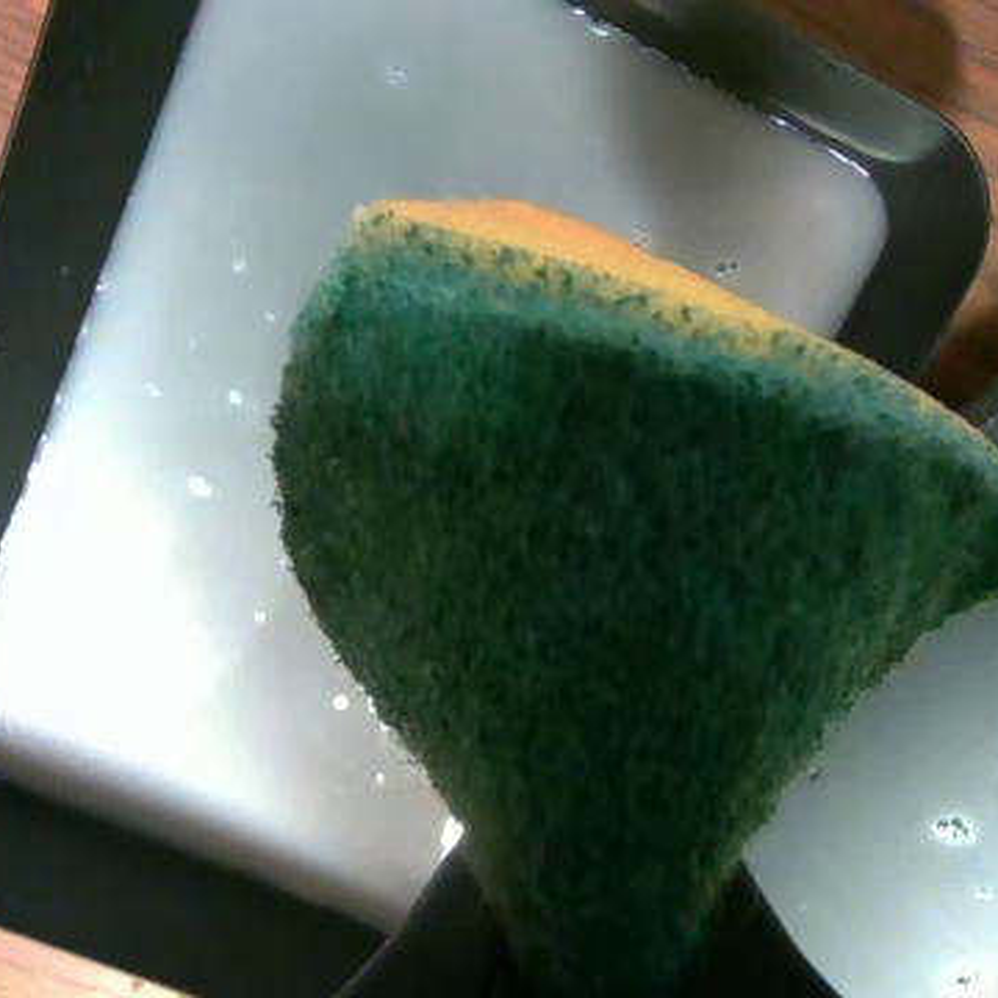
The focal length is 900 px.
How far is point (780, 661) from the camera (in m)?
0.067
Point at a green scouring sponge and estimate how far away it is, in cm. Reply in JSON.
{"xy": [644, 517], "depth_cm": 6.4}
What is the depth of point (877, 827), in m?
0.268
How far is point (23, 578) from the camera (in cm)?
24.1
